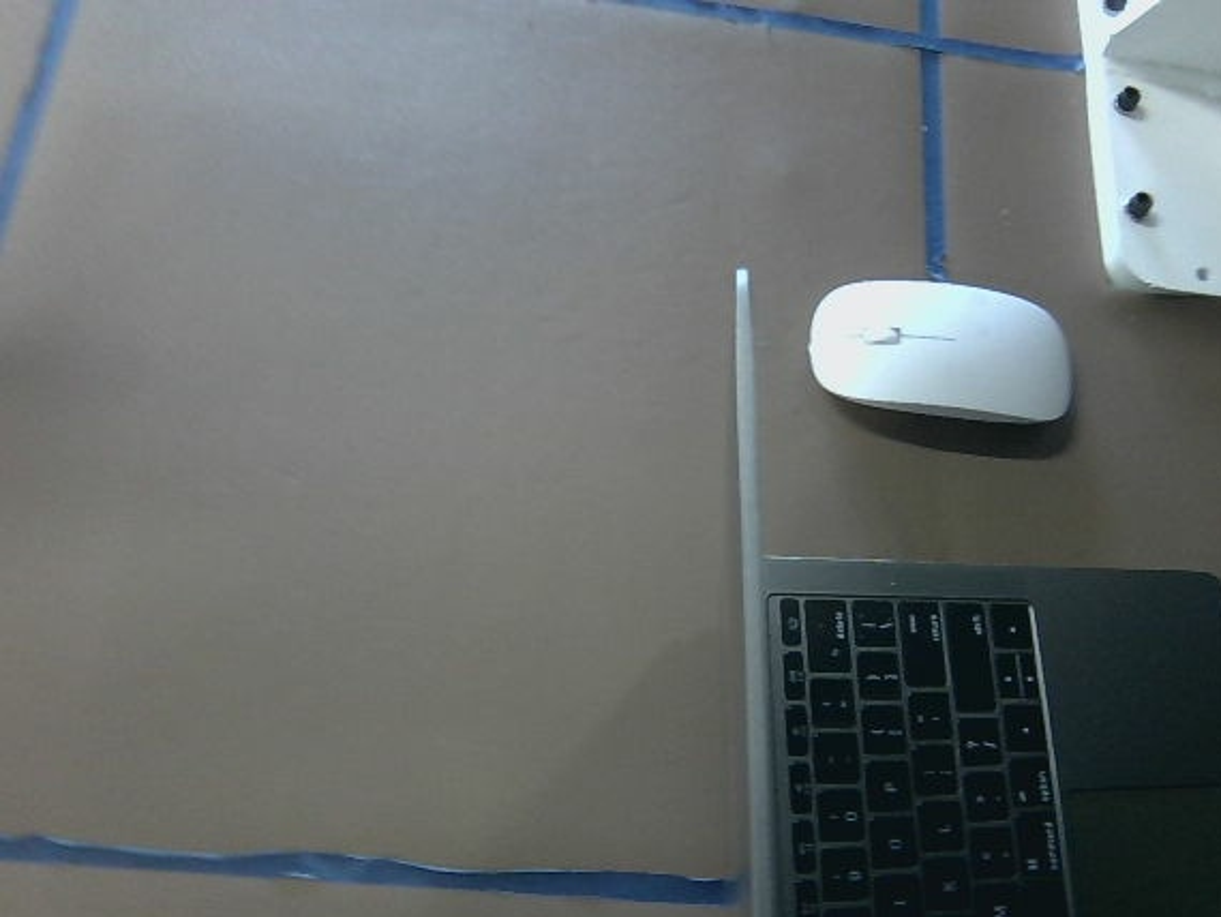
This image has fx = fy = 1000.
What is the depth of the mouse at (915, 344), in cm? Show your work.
Real size ≈ 11.1 cm
Endpoints: (810, 332), (1070, 364)
Apparent size = √((1070 - 810)² + (364 - 332)²) = 262 px
Depth = focal length × real size / apparent size = 1000 × 11.1 / 262 = 42.4 cm
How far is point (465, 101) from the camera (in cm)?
44.8
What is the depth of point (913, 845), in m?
0.351
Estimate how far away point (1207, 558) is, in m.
0.418
